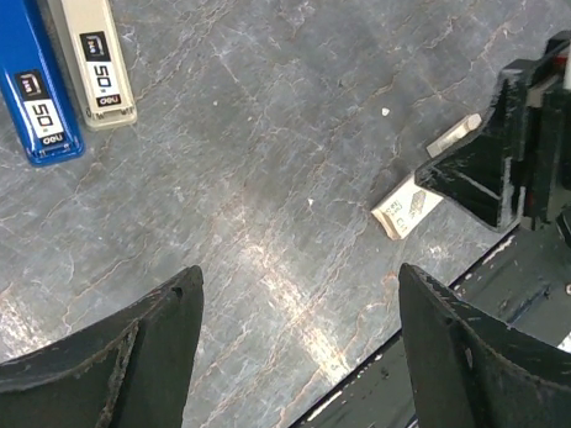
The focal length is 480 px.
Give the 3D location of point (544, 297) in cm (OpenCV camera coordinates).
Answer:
(23.6, 7.6, 42.9)

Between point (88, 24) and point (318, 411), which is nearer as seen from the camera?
point (88, 24)

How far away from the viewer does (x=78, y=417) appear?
69 mm

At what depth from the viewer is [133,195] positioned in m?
0.313

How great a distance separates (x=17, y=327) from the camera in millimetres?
286

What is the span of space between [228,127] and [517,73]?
18.6 centimetres

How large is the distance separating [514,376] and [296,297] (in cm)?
28.4

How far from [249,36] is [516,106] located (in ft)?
0.629

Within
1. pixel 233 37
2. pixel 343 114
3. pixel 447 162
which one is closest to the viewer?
pixel 447 162

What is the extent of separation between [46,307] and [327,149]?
0.704 ft

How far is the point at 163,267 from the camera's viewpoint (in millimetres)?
317

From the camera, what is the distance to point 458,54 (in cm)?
41.3

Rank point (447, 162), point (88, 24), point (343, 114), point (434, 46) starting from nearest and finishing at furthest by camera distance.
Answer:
point (88, 24) → point (447, 162) → point (343, 114) → point (434, 46)

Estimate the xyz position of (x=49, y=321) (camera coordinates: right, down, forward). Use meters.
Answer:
(-0.140, 0.064, 0.292)

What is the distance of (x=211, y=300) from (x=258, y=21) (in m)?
0.200

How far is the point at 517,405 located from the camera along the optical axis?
0.216 feet

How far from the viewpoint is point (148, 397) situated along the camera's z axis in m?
0.099

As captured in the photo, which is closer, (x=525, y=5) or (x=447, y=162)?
(x=447, y=162)

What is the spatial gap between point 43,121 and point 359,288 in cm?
23.8

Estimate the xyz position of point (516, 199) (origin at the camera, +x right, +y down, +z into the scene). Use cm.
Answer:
(13.6, -0.9, 27.8)

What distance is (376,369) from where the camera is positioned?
0.367 metres

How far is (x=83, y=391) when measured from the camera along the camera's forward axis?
7.1cm
